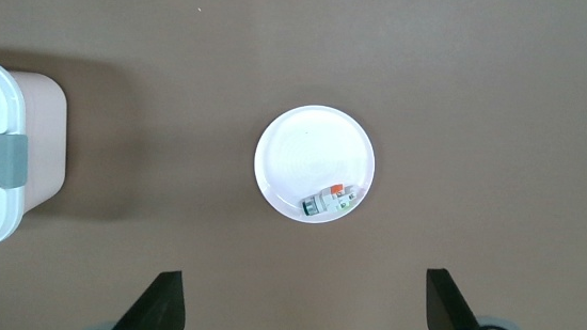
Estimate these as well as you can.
Tell me the distance from the viewpoint to the pink plate. (Unit: inches) Leave out the unit. -> 25.4
width of the pink plate, in inches? Leave out the unit. -> 7.3
What's the distance from my viewpoint to the box, in inches? Leave out the unit. -> 19.2
Judging from the image, how far is the pink plate at pixel x=308, y=151 from the box at pixel x=20, y=147, in inches? Leave out the unit. -> 14.6
